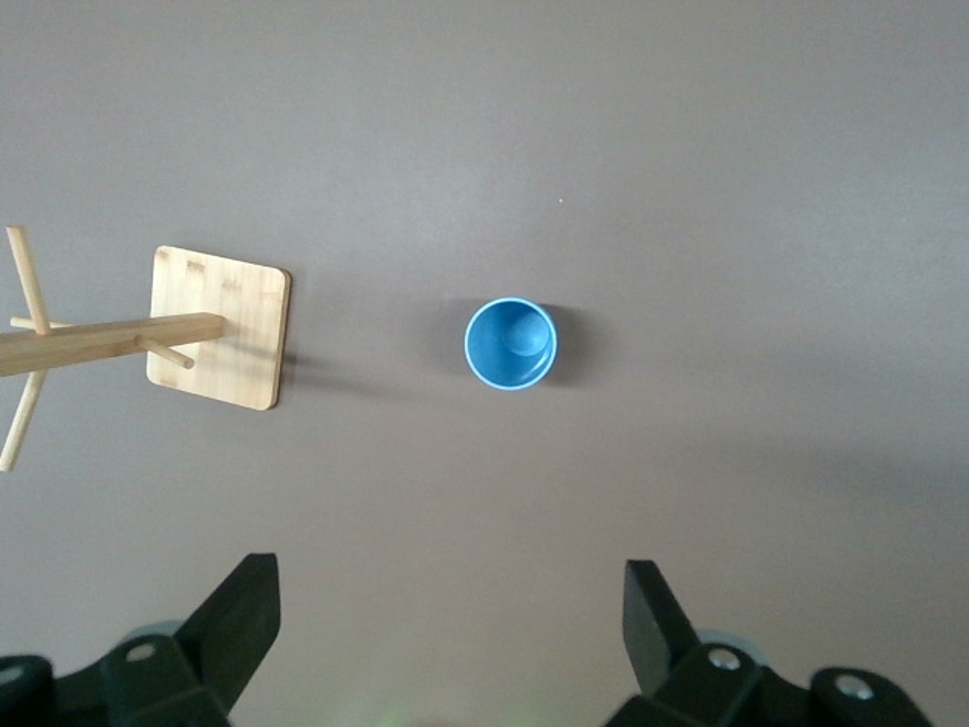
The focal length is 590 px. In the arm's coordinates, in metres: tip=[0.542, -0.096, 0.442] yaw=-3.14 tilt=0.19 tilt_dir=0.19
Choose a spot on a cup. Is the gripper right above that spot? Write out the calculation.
Cup: at (509, 336)
Where the gripper would land: (559, 376)
Offset right in the picture ~ -0.051 m
Offset up in the picture ~ 0.041 m
Picture right, in the arm's axes = (cos(yaw), sin(yaw)) = (cos(-3.14), sin(-3.14)) = (-1.000, -0.002)
Picture up, in the arm's axes = (-sin(yaw), cos(yaw)) = (0.002, -1.000)
Move = offset right * picture right + offset up * picture up = -0.051 * (-1.000, -0.002) + 0.041 * (0.002, -1.000) = (0.051, -0.041) m
Goal = tip + move = (0.542, -0.096) + (0.051, -0.041) = (0.593, -0.137) m
Length of the move = sqrt(0.051**2 + (-0.041)**2) = 0.065 m
Lined up (within 0.02 m)? 0.065 >= 0.02, so no
